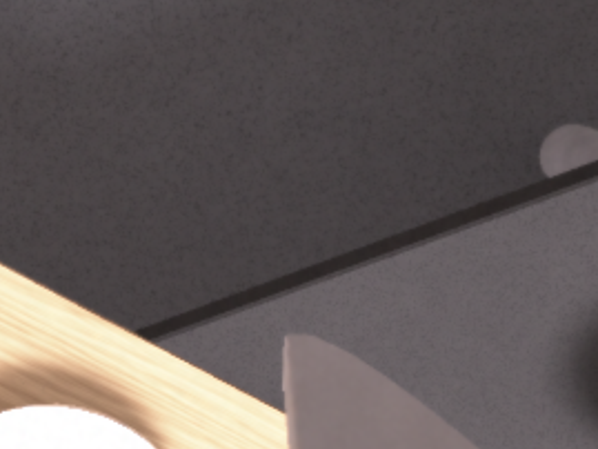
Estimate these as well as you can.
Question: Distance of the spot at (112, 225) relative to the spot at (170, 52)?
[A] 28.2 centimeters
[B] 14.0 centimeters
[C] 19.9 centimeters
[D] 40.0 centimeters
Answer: [A] 28.2 centimeters

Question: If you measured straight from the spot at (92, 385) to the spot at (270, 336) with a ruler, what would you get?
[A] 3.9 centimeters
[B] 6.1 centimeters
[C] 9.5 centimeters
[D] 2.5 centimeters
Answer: [C] 9.5 centimeters

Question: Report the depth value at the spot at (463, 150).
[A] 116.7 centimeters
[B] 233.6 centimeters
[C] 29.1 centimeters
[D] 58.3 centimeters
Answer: [A] 116.7 centimeters

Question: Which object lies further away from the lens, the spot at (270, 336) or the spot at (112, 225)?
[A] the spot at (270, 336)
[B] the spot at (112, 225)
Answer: [B] the spot at (112, 225)

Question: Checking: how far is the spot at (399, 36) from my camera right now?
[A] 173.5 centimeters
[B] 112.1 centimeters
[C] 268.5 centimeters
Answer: [B] 112.1 centimeters

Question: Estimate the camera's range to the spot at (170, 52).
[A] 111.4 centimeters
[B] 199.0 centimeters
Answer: [A] 111.4 centimeters

